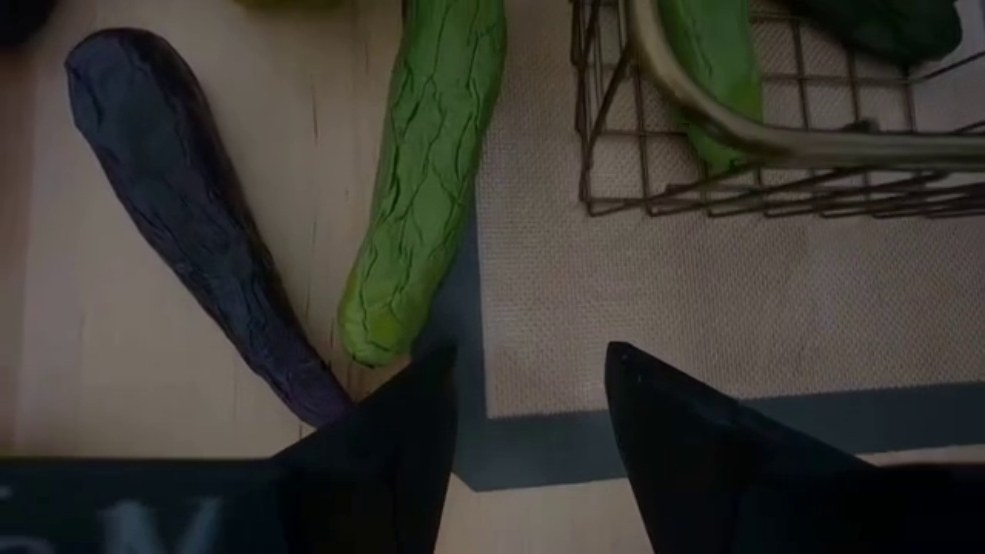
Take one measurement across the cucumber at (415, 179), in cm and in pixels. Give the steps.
True size ≈ 3.1 cm
Opposite edges: (378, 171), (471, 191)
Size in pixels = √((471 − 378)² + (191 − 171)²) = 95 px
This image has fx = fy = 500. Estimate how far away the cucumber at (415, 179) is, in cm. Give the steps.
Distance from the camera = focal length × true size / size in pixels = 500 × 3.1 / 95 = 16.3 cm
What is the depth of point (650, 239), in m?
0.202
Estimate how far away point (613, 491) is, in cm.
18.8
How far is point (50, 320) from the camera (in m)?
0.168
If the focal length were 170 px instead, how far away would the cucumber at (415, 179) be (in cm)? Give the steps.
Distance from the camera = focal length × true size / size in pixels = 170 × 3.1 / 95 = 5.5 cm
